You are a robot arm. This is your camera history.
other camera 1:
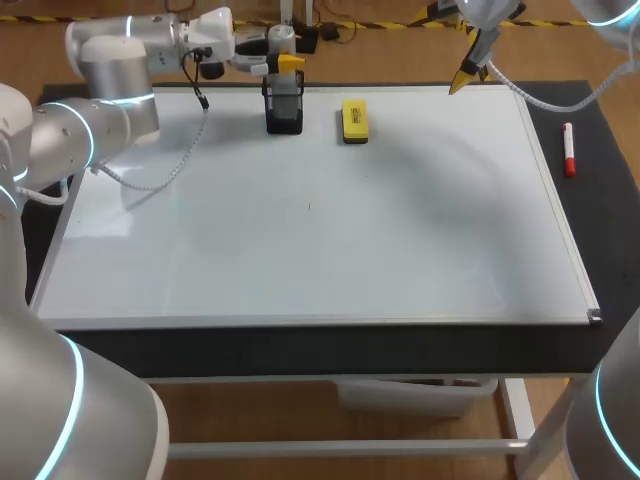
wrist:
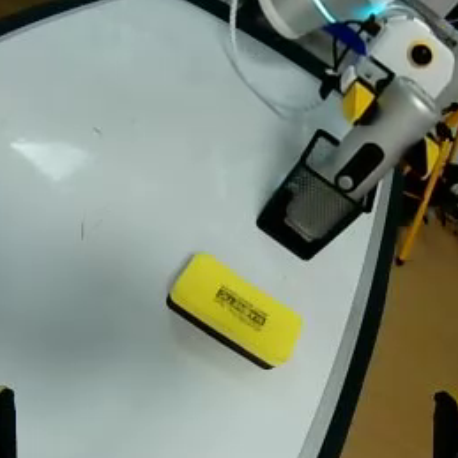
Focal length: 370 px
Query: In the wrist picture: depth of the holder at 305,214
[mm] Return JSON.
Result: {"estimate_mm": 356}
